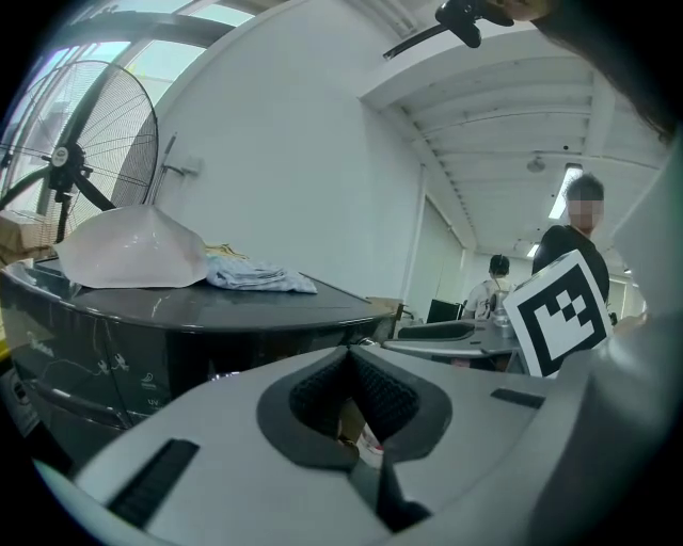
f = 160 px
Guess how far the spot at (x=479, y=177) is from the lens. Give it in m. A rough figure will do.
1.82 m
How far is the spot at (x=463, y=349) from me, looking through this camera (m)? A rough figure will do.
0.10 m
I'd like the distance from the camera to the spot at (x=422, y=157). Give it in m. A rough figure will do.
1.67 m
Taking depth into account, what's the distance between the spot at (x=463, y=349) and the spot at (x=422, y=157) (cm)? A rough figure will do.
233 cm
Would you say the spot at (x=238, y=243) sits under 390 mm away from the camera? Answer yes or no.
no
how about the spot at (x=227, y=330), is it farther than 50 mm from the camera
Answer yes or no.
yes
